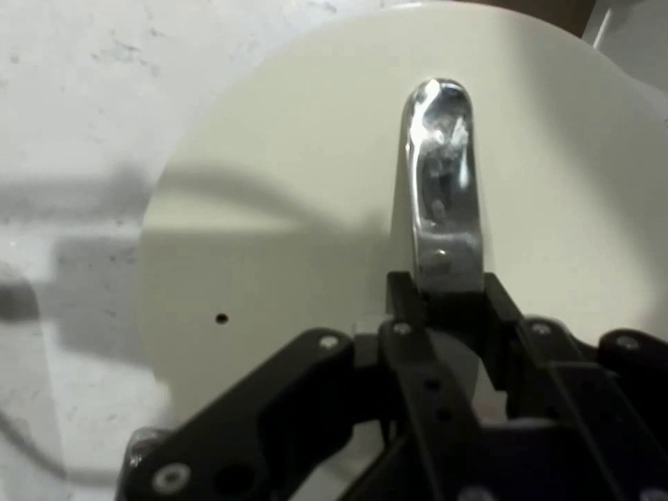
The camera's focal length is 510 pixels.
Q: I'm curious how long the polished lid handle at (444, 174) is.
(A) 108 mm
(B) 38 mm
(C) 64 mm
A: (C) 64 mm
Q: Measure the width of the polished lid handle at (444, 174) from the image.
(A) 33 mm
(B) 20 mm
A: (B) 20 mm
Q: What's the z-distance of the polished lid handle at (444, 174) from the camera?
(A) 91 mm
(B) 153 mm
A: (B) 153 mm
